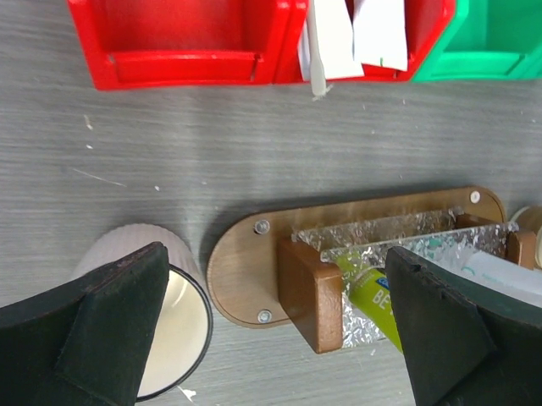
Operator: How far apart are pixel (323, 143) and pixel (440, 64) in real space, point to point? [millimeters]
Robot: 115 millimeters
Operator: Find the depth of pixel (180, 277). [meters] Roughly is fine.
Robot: 0.21 meters
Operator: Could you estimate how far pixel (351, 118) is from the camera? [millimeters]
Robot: 328 millimeters
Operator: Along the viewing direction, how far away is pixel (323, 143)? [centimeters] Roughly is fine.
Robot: 32 centimeters
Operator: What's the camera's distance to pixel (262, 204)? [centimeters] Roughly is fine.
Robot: 32 centimeters
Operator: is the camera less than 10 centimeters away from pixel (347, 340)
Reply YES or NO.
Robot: NO
